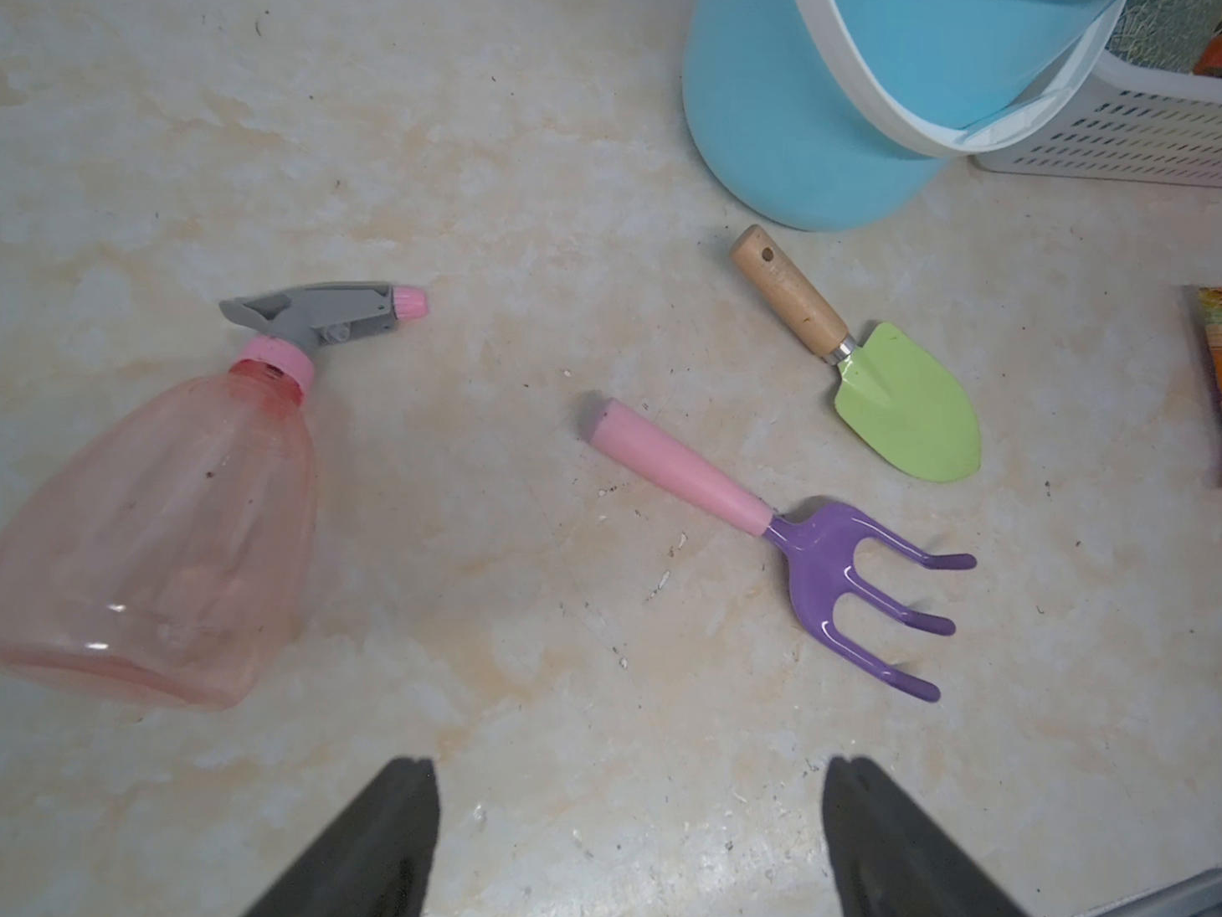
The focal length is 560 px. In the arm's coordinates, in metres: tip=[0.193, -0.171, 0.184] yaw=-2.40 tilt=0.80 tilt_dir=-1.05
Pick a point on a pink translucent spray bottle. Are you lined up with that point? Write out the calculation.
Pink translucent spray bottle: pixel (135, 583)
Where the gripper would land if it went straight down: (531, 690)
Error right in the picture ≈ -0.129 m
Error up in the picture ≈ 0.035 m
Picture right, in the arm's axes = (cos(yaw), sin(yaw)) = (cos(-2.40), sin(-2.40)) = (-0.737, -0.675)
Picture up, in the arm's axes = (-sin(yaw), cos(yaw)) = (0.675, -0.737)
Move = error right × picture right + error up × picture up = -0.129 × (-0.737, -0.675) + 0.035 × (0.675, -0.737) = (0.119, 0.061) m
Target = tip + move = (0.193, -0.171) + (0.119, 0.061) = (0.312, -0.110) m
Length of the move = √(0.119² + 0.061²) = 0.134 m
Lined up (within 0.02 m)? 0.134 ≥ 0.02, so no
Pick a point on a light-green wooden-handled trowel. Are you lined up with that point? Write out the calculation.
Light-green wooden-handled trowel: pixel (905, 405)
Where the gripper would land if it went straight down: (531, 690)
Error right in the picture ≈ 0.210 m
Error up in the picture ≈ 0.142 m
Picture right, in the arm's axes = (cos(yaw), sin(yaw)) = (cos(-2.40), sin(-2.40)) = (-0.737, -0.675)
Picture up, in the arm's axes = (-sin(yaw), cos(yaw)) = (0.675, -0.737)
Move = error right × picture right + error up × picture up = 0.210 × (-0.737, -0.675) + 0.142 × (0.675, -0.737) = (-0.059, -0.246) m
Target = tip + move = (0.193, -0.171) + (-0.059, -0.246) = (0.134, -0.417) m
Length of the move = √((-0.059)² + (-0.246)²) = 0.253 m
Lined up (within 0.02 m)? 0.253 ≥ 0.02, so no
